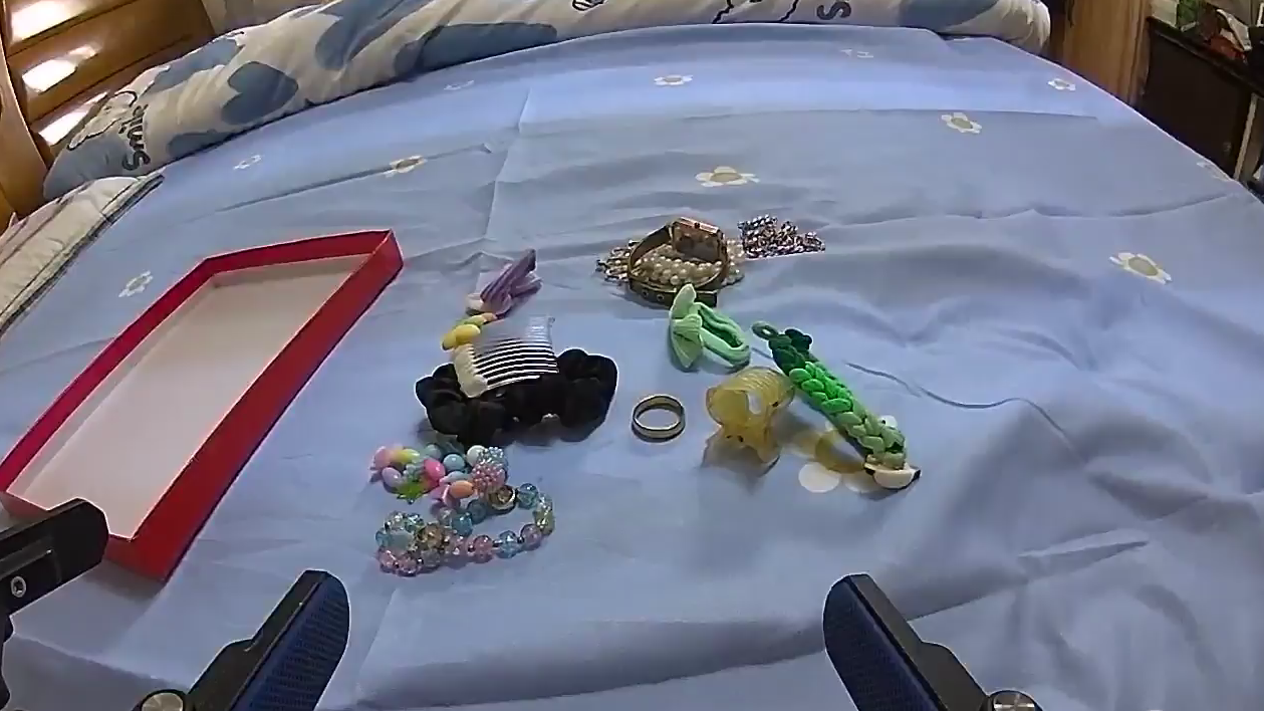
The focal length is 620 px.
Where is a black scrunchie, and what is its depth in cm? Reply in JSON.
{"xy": [576, 392], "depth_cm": 26.8}
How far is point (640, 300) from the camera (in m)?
0.35
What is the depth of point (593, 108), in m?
0.62
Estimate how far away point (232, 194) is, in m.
0.65
